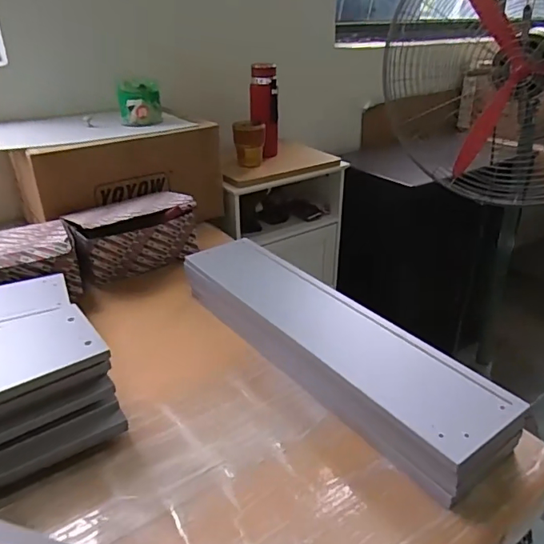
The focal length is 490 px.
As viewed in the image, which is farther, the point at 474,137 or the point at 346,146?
the point at 346,146

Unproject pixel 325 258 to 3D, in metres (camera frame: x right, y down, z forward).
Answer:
(0.176, -0.046, 1.605)

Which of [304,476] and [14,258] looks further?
[14,258]

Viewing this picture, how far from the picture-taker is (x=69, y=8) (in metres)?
1.357

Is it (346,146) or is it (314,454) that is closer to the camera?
(314,454)

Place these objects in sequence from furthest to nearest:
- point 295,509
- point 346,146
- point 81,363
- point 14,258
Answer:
1. point 346,146
2. point 14,258
3. point 81,363
4. point 295,509

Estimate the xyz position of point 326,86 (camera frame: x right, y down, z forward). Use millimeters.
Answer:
(211, -713, 1872)

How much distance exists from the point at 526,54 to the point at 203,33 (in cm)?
102.6

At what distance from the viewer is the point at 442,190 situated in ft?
4.799

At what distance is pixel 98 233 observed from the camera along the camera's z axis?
0.914 metres

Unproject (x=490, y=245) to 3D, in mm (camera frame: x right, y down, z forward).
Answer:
(687, -84, 1530)

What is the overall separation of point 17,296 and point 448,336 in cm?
121.3

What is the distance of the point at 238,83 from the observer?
1.788 meters

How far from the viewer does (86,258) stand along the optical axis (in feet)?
3.024

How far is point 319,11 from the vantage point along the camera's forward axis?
1.722 metres

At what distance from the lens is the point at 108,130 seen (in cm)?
119.2

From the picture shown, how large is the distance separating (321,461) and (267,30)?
1.585m

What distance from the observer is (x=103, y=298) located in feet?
2.981

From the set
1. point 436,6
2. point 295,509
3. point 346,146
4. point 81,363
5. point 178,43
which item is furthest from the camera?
point 346,146

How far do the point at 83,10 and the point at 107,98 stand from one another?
0.253 m

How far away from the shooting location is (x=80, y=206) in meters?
1.042

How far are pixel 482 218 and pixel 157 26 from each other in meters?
1.193

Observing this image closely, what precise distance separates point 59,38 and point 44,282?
891 millimetres
